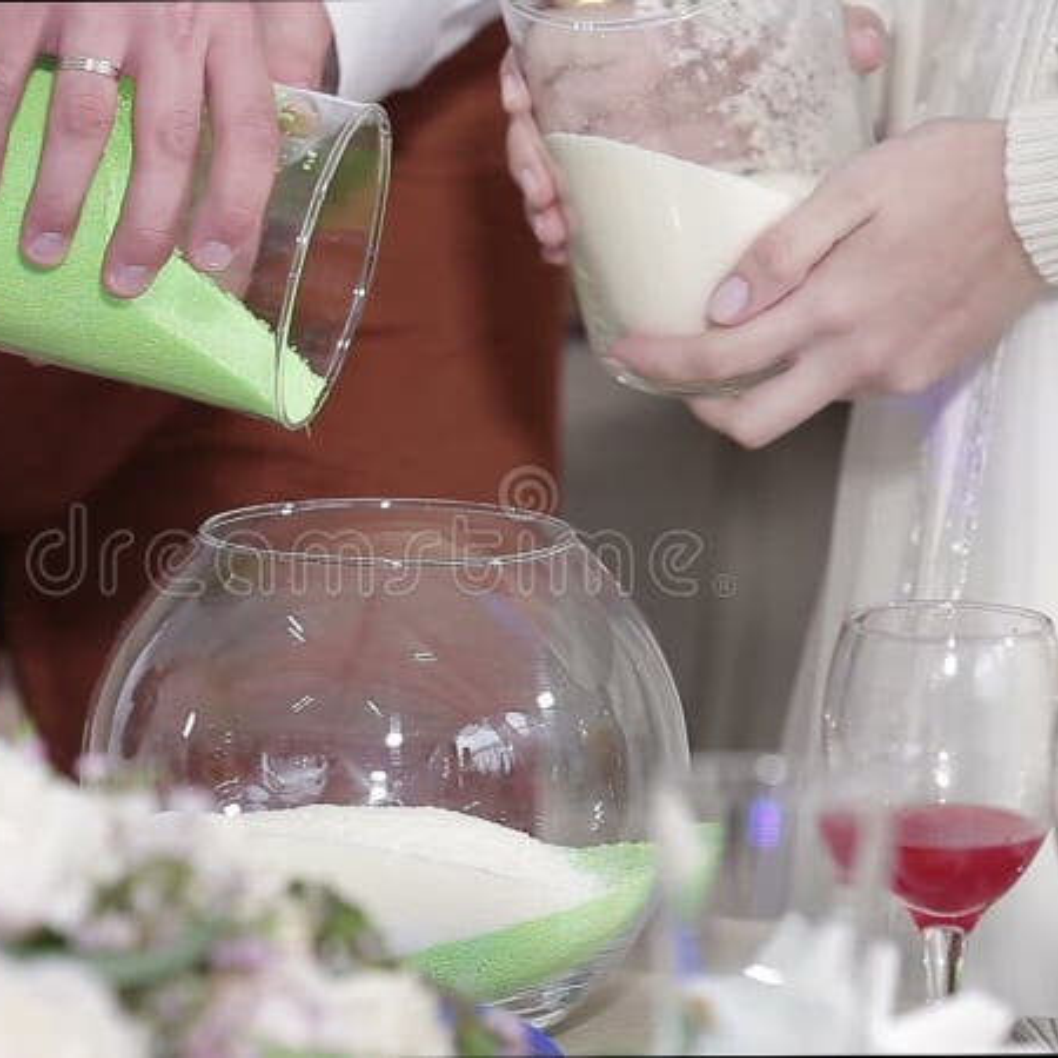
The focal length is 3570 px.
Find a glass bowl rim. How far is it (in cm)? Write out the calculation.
Pixel: (518, 516)
Edges: (198, 530), (579, 539)
Size in pixels = √((579 − 198)² + (539 − 530)²) = 381 px
Real size ≈ 16.2 cm
Distance from the camera = focal length × real size ÷ size in pixels = 3570 × 16.2 ÷ 381 = 151.8 cm
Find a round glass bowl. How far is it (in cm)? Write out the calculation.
Pixel: (417, 727)
Edges: (168, 577), (652, 873)
Size in pixels = √((652 − 168)² + (873 − 577)²) = 567 px
Real size ≈ 22.9 cm
Distance from the camera = focal length × real size ÷ size in pixels = 3570 × 22.9 ÷ 567 = 144.2 cm
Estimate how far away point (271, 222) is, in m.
1.506
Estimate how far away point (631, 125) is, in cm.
161.4
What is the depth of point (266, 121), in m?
1.498
